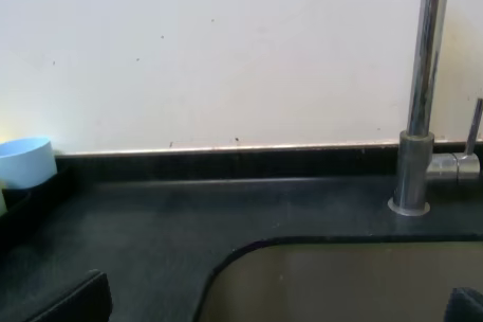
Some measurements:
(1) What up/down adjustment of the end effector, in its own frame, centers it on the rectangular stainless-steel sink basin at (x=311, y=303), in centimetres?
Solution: 23.7 centimeters down
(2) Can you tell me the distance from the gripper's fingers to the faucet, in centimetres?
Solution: 33.4 centimeters
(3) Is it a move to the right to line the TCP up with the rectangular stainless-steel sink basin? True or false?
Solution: true
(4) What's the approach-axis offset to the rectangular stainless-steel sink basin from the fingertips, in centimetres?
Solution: 20.2 centimeters
